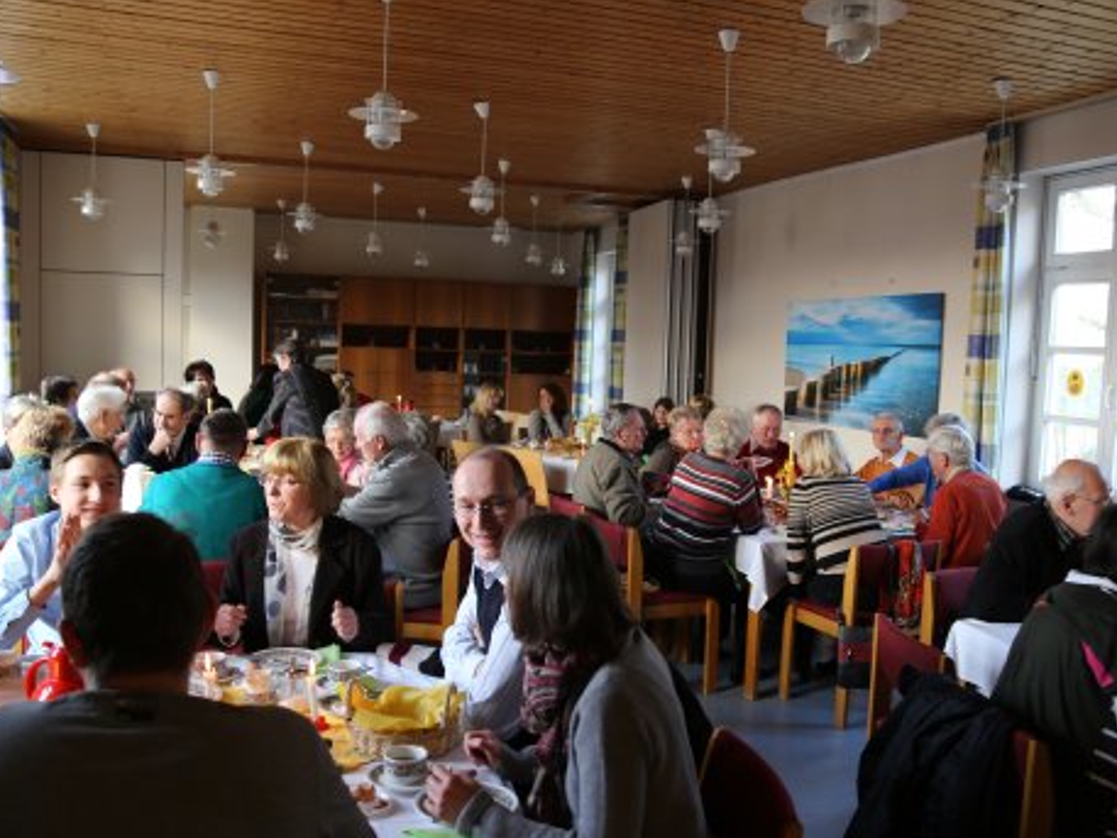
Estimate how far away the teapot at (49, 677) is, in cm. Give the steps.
Endpoints: (25, 696), (77, 669)
Physical span ≈ 11.5 cm
Apparent span = √((77 - 25)² + (696 - 669)²) = 59 px
Focal length ≈ 1080 px
Distance = focal length × physical span / apparent span = 1080 × 11.5 / 59 = 210.5 cm
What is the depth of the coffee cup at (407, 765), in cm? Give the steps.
Endpoints: (380, 765), (428, 765)
Physical span ≈ 9.3 cm
Apparent span = 428 - 380 = 48 px
Distance = focal length × physical span / apparent span = 1080 × 9.3 / 48 = 209.2 cm
